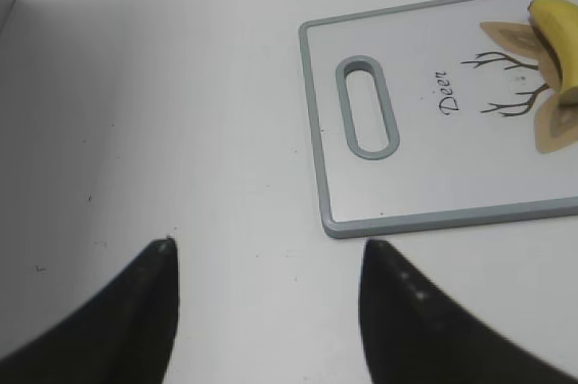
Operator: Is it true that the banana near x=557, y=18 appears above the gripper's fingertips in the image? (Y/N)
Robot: Y
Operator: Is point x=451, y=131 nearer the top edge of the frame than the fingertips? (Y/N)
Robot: Y
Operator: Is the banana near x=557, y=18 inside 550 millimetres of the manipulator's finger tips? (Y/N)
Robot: Y
